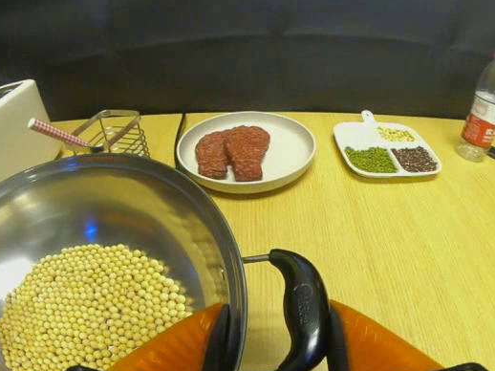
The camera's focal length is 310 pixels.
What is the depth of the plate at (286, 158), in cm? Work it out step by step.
Real span ≈ 21.1 cm
Opposite edges: (175, 152), (315, 152)
Span in the image = 315 - 175 = 140 px
Distance = focal length · real span / span in the image = 310 · 21.1 / 140 = 46.7 cm
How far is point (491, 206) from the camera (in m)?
0.371
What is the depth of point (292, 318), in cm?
12.2
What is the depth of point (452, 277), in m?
0.282
